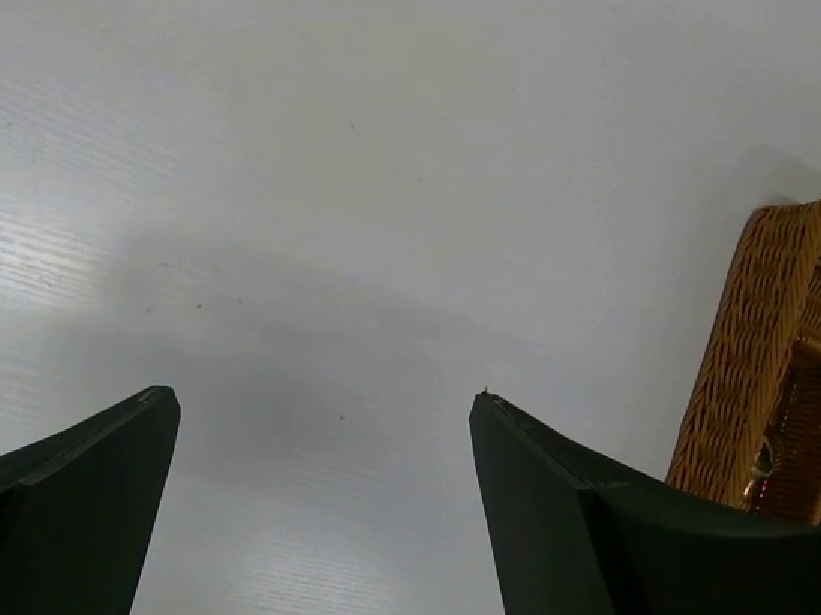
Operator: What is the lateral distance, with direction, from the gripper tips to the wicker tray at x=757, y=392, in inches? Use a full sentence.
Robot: The TCP must translate sideways to align with the wicker tray at x=757, y=392, by 12 in to the right.
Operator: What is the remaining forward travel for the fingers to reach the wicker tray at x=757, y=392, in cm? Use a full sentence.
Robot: Depth-wise, along the approach, the wicker tray at x=757, y=392 lies in front of the fingers by 16 cm.
